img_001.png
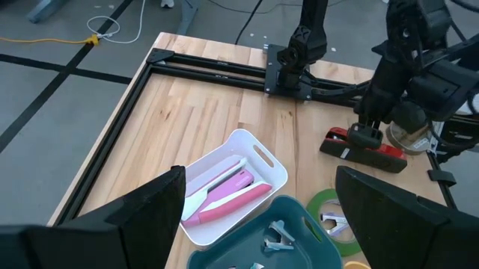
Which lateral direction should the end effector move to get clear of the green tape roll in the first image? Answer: left
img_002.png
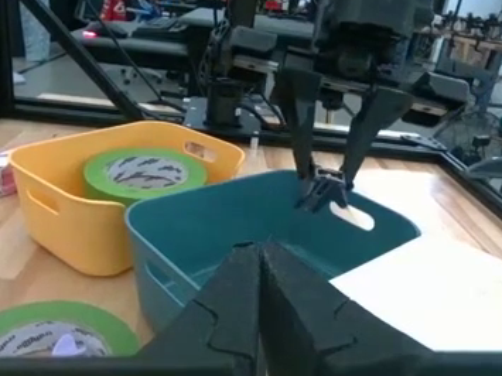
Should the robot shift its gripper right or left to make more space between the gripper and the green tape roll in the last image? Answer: right
